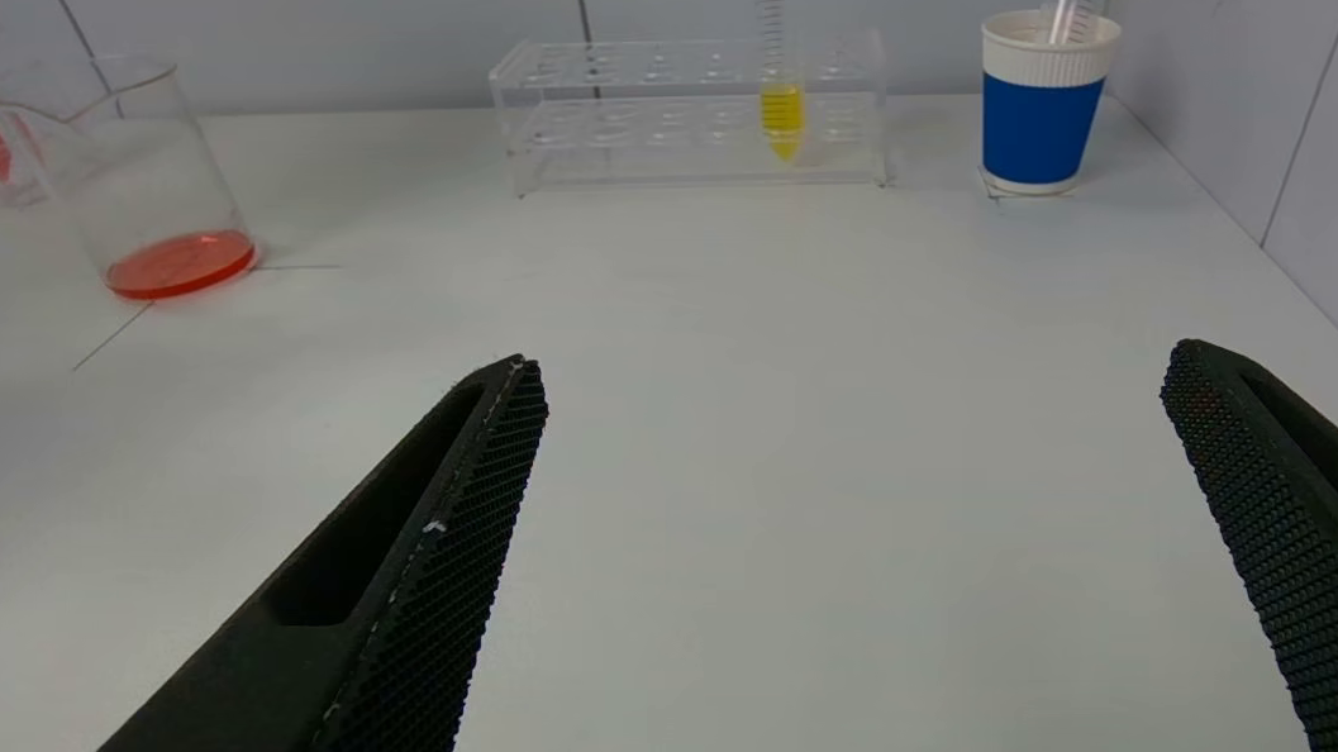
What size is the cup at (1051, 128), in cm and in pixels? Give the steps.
Actual size ≈ 8.6 cm
Opposite edges: (1051, 44), (1051, 193)
Apparent size = 193 - 44 = 149 px
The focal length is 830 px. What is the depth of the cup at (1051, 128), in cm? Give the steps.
Depth = focal length * actual size / apparent size = 830 * 8.6 / 149 = 47.9 cm
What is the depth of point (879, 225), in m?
0.472
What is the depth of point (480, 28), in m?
0.641
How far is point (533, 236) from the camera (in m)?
0.472
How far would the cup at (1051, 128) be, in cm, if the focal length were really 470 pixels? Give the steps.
Depth = focal length * actual size / apparent size = 470 * 8.6 / 149 = 27.1 cm
